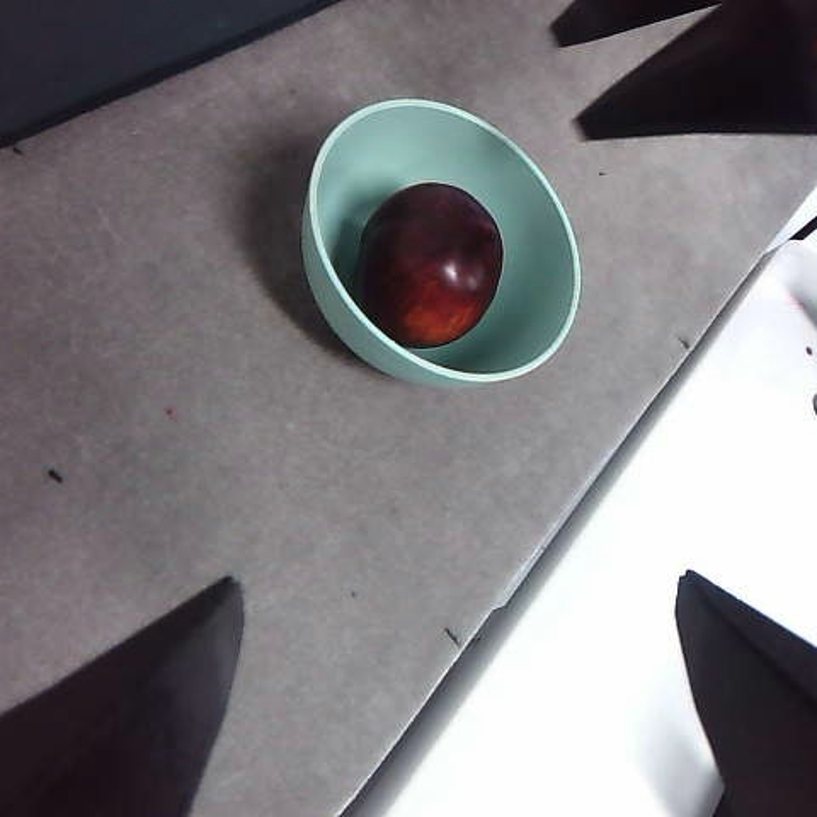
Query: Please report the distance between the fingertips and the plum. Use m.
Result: The fingertips are 0.193 m from the plum.
